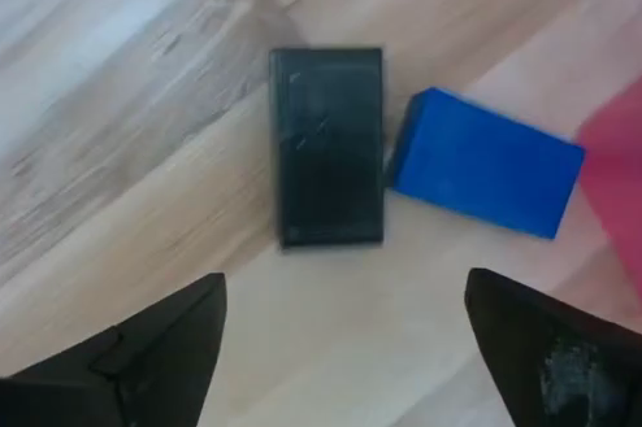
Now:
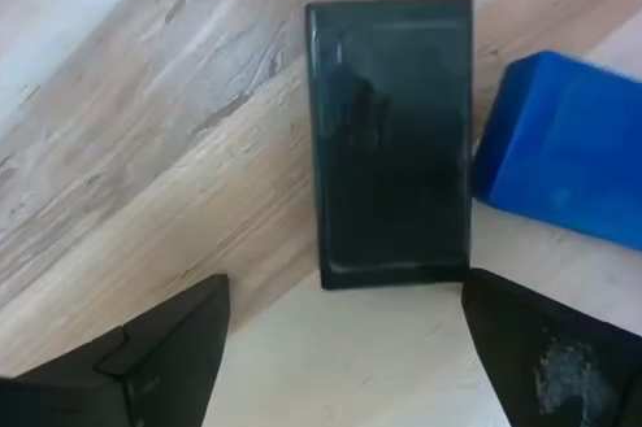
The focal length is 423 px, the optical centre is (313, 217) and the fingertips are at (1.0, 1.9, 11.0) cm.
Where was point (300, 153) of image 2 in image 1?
[262, 154]
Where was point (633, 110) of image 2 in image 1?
[492, 131]
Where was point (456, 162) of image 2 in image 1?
[374, 163]
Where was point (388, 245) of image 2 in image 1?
[328, 219]
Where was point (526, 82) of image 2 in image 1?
[421, 110]
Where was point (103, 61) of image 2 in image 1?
[113, 81]
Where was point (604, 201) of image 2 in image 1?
[475, 190]
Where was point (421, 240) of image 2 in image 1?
[351, 216]
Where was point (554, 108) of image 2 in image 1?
[439, 127]
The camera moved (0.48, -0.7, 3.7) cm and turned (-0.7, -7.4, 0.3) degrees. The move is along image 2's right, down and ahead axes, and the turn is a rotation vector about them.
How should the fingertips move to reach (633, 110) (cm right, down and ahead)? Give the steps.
Match in image 1: (492, 131)
Lens distortion: small
Without the rotation = (492, 131) rotated by (0.7, 7.4, -0.3) degrees = (561, 118)
Disparity in x = 561 − 633 = -72 px
Pixels from centre = 561 − 313 = 248 px
Depth = (focal length × move right − pixels from centre × move ahead) ÷ disparity = (423 × 0.48 − 248 × 3.7) ÷ (-72) = (203.04 − 917.6) ÷ (-72) = -714.56 ÷ (-72) = 9.9 cm
Right of the camera = (x − centre x) × depth ÷ focal length = (633 − 313) × 9.9 ÷ 423 = 7.5 cm
Down from the camera = (y − centre y) × depth ÷ focal length = (110 − 217) × 9.9 ÷ 423 = -2.5 cm
From the fingertips = (right, down, depth) − fingertips = (7.5, -2.5, 9.9) − (1.0, 1.9, 11.0) = (6.5, -4.4, -1.1) cm
Between the fingers? no
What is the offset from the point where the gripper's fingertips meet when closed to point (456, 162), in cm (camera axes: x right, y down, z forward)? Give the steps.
Match in image 1: (374, 163)
Lens distortion: small
Without the rotation = (374, 163) rotated by (0.7, 7.4, -0.3) degrees = (431, 156)
Disparity in x = 431 − 456 = -25 px
Pixels from centre = 431 − 313 = 118 px
Depth = (focal length × move right − pixels from centre × move ahead) ÷ disparity = (423 × 0.48 − 118 × 3.7) ÷ (-25) = (203.04 − 436.6) ÷ (-25) = -233.56 ÷ (-25) = 9.3 cm
Right of the camera = (x − centre x) × depth ÷ focal length = (456 − 313) × 9.3 ÷ 423 = 3.1 cm
Down from the camera = (y − centre y) × depth ÷ focal length = (162 − 217) × 9.3 ÷ 423 = -1.2 cm
From the fingertips = (right, down, depth) − fingertips = (3.1, -1.2, 9.3) − (1.0, 1.9, 11.0) = (2.1, -3.1, -1.7) cm
Between the fingers? no
